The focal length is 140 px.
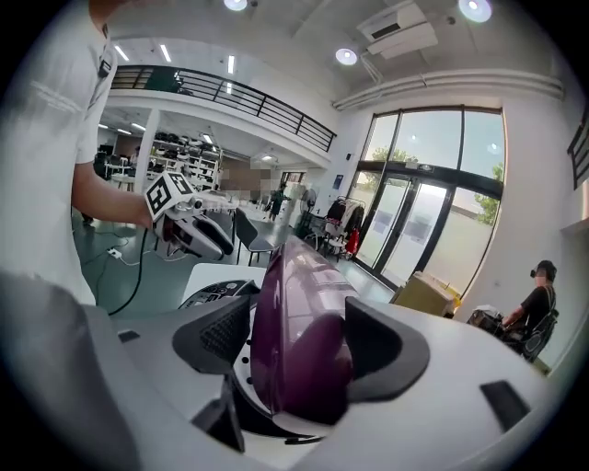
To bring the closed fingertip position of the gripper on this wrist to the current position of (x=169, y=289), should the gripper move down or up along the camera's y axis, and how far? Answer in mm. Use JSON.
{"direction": "down", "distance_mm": 534}

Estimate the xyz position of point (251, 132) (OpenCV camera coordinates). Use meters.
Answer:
(-1.145, -2.605, 3.168)

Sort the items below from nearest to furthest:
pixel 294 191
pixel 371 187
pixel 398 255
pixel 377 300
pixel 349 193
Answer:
pixel 377 300 → pixel 398 255 → pixel 371 187 → pixel 349 193 → pixel 294 191

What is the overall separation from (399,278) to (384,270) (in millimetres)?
396

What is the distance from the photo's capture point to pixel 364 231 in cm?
335.5

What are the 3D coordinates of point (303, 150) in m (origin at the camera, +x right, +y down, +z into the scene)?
(0.255, -2.488, 3.944)

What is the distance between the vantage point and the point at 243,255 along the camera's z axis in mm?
2201

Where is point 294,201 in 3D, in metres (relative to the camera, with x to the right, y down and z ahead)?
(0.000, -1.120, 5.265)

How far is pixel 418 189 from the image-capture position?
7.549 feet

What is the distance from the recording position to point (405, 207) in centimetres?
253.7

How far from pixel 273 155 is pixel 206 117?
3231 millimetres

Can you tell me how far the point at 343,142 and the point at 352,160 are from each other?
89.4 cm

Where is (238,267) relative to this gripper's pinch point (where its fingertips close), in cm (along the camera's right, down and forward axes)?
(-27.6, 12.9, 55.7)

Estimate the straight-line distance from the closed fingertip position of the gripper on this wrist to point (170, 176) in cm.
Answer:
30.2

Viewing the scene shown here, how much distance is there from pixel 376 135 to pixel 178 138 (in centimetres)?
549.9

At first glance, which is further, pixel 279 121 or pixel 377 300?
pixel 279 121

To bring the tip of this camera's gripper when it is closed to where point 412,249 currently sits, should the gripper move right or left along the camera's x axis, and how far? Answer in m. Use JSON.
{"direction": "right", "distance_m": 2.379}

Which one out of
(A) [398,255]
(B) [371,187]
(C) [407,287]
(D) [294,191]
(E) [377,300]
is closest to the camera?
(C) [407,287]

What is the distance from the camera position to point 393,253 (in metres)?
2.674

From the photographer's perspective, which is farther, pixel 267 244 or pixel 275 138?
pixel 275 138

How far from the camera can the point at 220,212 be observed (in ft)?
13.734

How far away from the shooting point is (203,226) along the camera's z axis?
270 mm

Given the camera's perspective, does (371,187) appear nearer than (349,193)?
Yes

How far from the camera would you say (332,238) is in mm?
3368

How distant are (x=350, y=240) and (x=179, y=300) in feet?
10.878

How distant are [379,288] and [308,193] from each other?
3.081 m

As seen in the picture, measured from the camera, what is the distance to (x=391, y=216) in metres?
2.790
